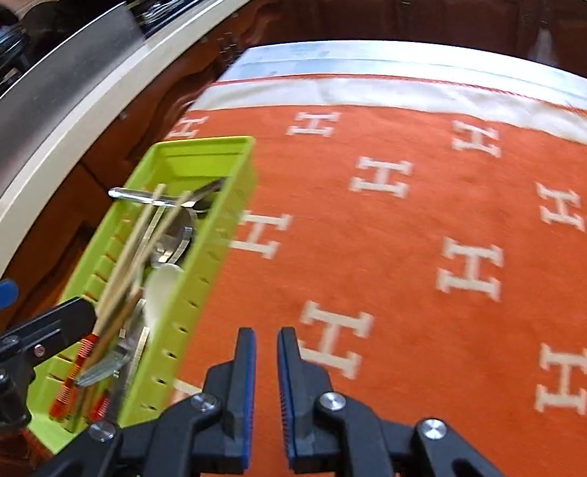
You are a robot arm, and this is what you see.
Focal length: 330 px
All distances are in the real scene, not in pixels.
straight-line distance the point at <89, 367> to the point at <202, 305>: 107 millimeters
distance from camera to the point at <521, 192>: 239 millimeters
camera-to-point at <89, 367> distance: 207 millimeters
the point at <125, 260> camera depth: 263 millimeters
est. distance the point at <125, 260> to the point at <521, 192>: 356 millimeters
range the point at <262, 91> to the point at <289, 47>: 166 millimeters
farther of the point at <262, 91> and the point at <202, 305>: the point at <262, 91>
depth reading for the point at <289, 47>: 506 millimeters
